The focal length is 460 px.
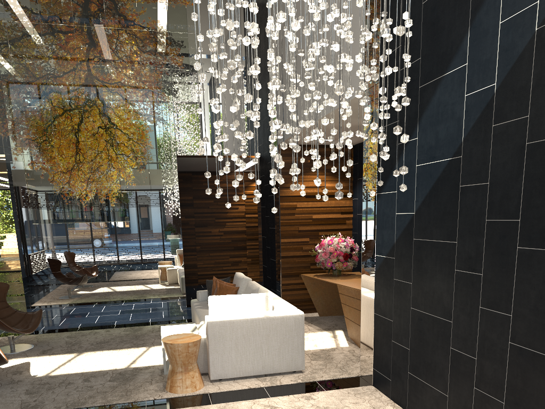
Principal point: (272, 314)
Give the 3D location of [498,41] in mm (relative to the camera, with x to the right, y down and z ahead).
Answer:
(1293, -1565, 2627)

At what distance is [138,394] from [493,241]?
133 inches

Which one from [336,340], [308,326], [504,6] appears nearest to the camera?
[504,6]

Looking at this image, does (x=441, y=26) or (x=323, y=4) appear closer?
(x=323, y=4)

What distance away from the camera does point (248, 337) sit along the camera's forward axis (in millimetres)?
4754

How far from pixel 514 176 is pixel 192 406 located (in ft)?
10.2

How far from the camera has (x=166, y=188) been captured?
8.35 metres

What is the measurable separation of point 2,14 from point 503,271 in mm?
7553

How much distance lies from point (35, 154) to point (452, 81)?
6.22 meters

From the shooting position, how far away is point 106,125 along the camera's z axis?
7.08 meters

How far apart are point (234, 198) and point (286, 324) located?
6.47 feet

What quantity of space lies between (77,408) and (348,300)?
3575mm

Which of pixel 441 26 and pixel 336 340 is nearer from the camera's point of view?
pixel 441 26

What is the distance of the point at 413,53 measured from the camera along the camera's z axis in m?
3.46

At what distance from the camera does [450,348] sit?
3290 millimetres

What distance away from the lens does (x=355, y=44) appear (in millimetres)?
4386

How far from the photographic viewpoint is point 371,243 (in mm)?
4383

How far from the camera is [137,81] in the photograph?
23.2 ft

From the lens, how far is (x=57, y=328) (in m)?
7.40

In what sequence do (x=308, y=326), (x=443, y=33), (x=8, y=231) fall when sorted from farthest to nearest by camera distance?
1. (x=8, y=231)
2. (x=308, y=326)
3. (x=443, y=33)

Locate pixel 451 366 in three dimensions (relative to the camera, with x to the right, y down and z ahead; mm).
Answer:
(1283, 372, 3299)

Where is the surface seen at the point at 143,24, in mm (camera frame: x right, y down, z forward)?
(-1951, -4390, 6937)

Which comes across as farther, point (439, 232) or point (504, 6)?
point (439, 232)
